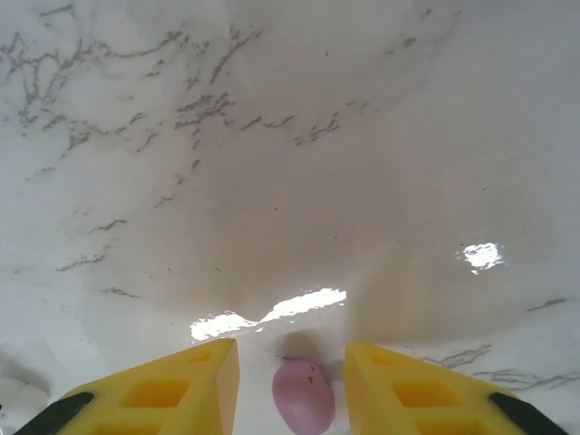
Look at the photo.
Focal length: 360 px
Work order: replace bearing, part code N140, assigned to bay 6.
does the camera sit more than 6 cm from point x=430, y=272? Yes.
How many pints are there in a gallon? 8 pints
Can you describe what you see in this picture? Two yellow gripper fingers are on either side of a small, rounded pink object on a shiny white surface with grey marble-like veins.
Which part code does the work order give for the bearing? N140
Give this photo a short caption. Pink object between yellow gripper fingers
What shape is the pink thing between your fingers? Rounded, like an egg
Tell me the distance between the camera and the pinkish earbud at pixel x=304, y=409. Close to 9 cm.
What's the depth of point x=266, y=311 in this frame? I'd say 10 cm.
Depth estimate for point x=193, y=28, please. I'd say 7 cm.
